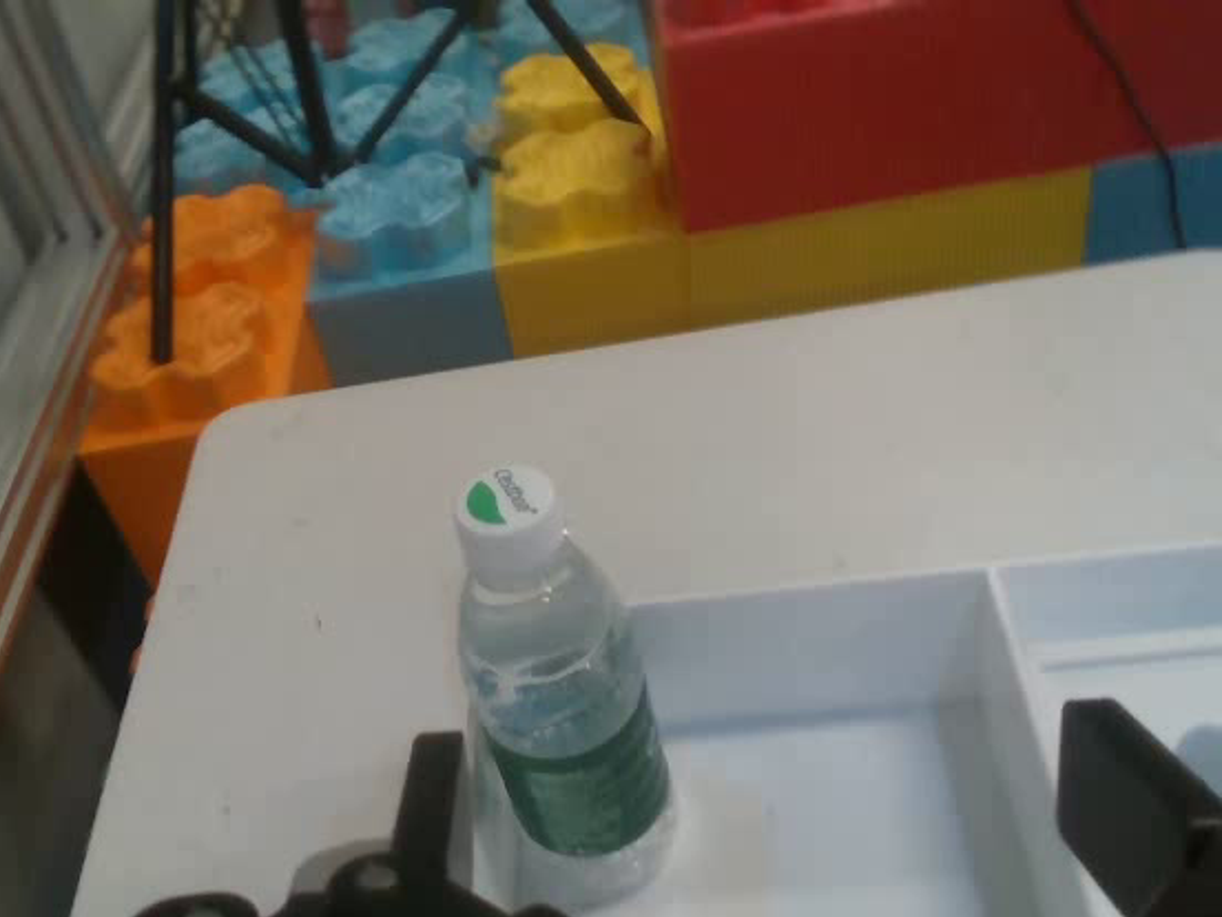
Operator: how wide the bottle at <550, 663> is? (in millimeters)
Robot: 58 millimeters
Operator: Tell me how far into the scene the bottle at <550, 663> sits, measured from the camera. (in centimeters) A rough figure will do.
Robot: 42 centimeters
